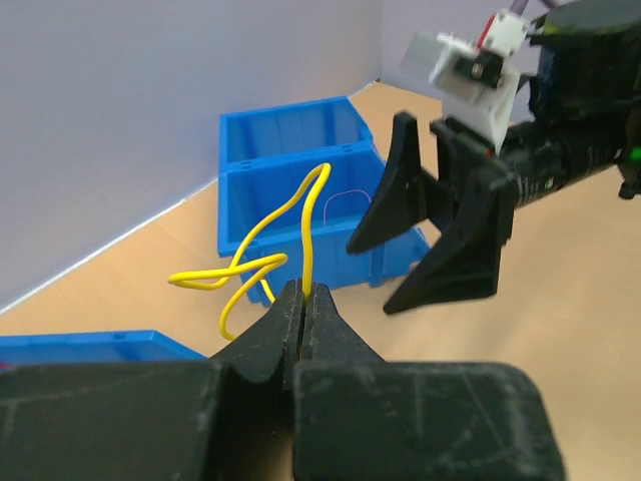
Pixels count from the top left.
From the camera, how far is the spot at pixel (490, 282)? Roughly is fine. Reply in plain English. It's 11 inches away.
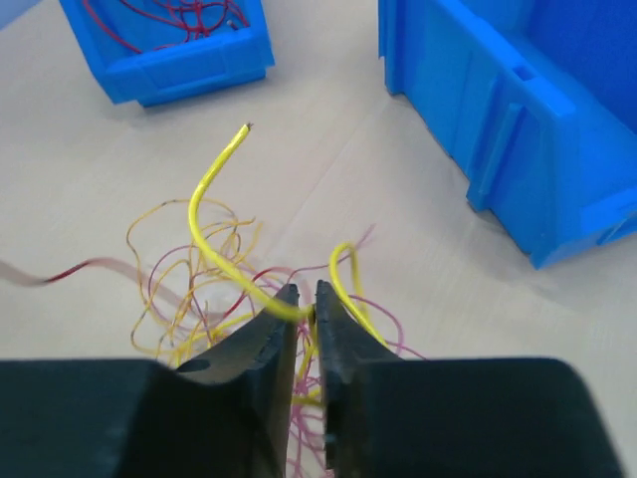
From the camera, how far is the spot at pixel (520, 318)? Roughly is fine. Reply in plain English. It's 9 inches away.
